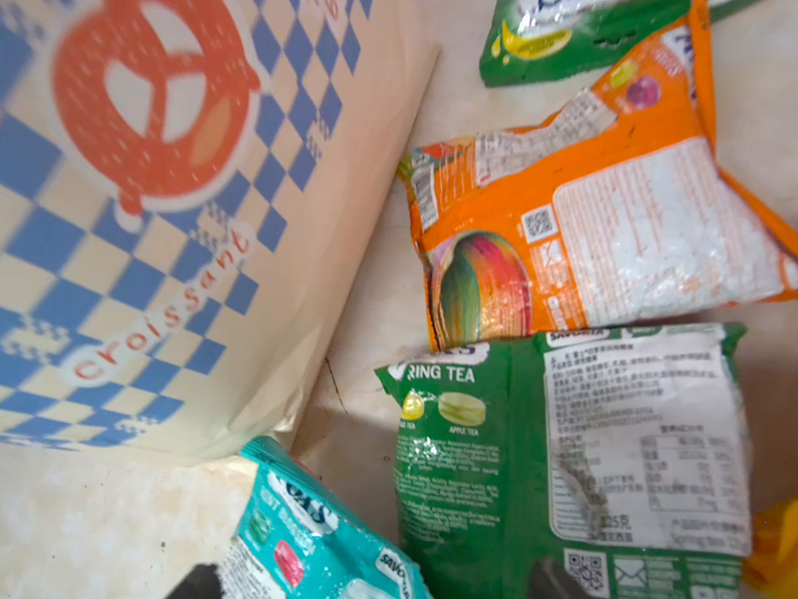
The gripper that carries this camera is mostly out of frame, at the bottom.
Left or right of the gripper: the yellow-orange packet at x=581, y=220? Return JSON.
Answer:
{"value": "right"}
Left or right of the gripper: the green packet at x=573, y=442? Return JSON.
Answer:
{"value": "right"}
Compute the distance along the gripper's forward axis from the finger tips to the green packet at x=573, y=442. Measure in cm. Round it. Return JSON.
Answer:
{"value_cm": 6}
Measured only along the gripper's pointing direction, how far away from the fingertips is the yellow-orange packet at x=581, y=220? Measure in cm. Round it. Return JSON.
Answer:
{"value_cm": 11}
